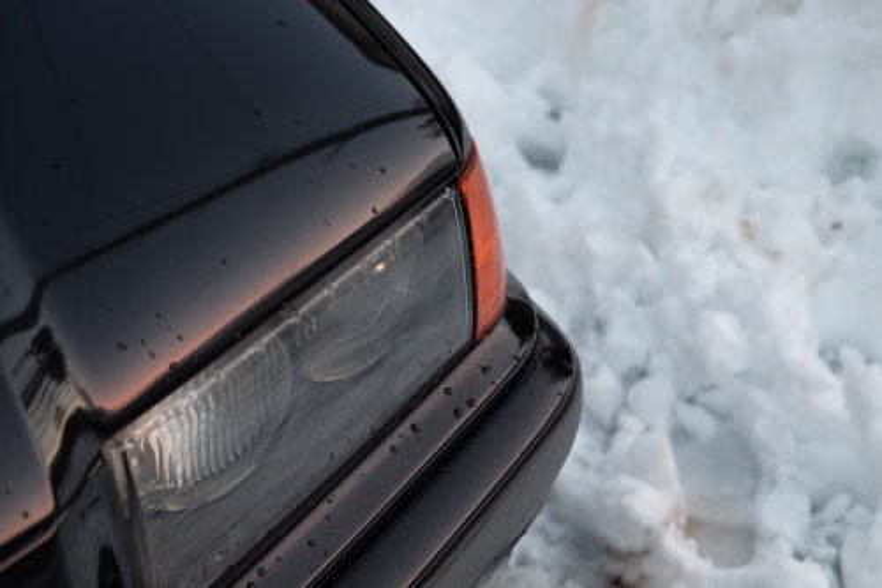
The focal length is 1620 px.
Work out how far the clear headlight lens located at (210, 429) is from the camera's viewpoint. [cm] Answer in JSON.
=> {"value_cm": 99}
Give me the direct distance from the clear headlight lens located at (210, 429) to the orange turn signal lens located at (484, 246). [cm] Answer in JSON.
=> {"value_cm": 26}
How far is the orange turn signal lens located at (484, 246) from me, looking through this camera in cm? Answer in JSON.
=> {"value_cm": 115}
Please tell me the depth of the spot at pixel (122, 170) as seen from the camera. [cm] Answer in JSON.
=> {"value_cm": 100}
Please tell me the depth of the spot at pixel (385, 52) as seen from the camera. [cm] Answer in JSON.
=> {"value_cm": 114}
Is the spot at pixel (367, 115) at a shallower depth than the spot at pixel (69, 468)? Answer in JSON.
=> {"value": false}
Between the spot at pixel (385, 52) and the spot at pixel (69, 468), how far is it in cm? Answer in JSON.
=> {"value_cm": 38}
